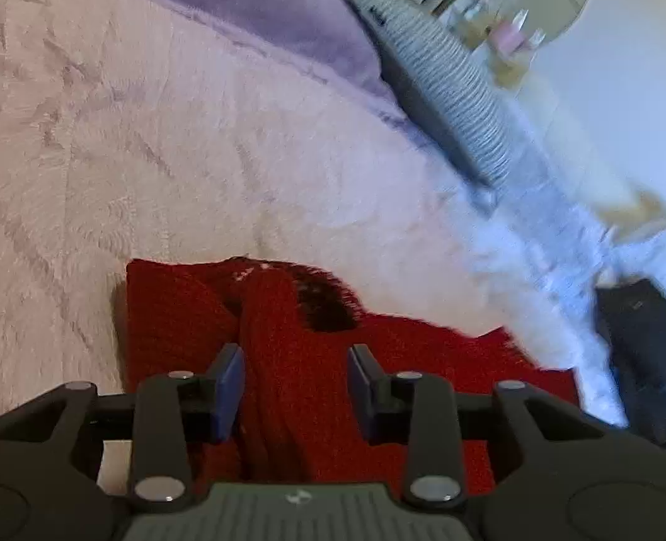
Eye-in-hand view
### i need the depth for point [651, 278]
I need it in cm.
Estimated at 99.7 centimeters.

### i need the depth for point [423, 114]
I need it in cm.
Estimated at 71.3 centimeters.

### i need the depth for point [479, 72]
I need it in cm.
Estimated at 74.5 centimeters.

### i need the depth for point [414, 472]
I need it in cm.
Estimated at 6.8 centimeters.

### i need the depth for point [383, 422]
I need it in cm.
Estimated at 10.4 centimeters.

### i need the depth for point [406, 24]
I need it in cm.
Estimated at 65.5 centimeters.

